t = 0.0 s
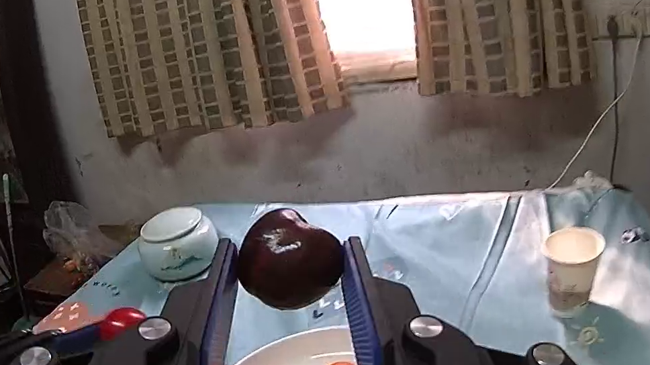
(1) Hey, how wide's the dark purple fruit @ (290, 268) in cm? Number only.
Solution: 3.1
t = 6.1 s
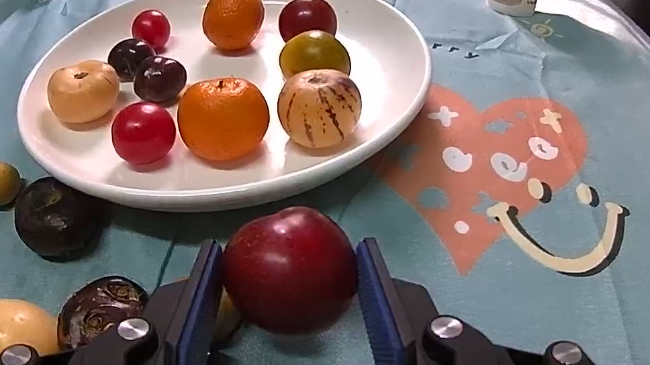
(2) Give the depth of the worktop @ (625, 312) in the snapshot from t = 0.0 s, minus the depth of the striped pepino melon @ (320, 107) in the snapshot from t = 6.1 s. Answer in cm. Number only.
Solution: 12.3
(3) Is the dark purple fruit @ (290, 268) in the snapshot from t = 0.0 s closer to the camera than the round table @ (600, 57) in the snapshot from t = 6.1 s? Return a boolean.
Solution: true
